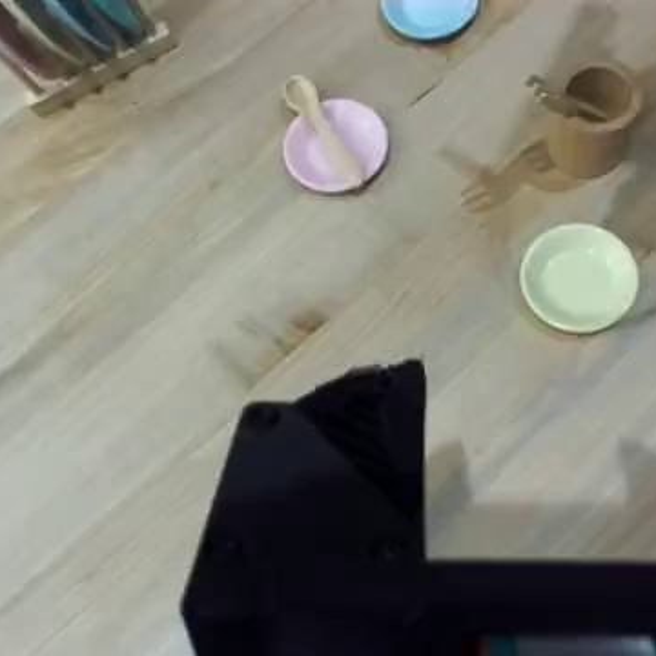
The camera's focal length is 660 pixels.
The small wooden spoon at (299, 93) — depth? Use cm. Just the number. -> 51.4
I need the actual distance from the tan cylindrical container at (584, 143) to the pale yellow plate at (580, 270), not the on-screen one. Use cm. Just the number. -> 8.5
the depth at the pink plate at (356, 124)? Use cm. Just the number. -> 50.5
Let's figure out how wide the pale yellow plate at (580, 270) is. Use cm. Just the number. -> 7.7
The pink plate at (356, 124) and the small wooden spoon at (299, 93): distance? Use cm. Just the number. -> 5.3
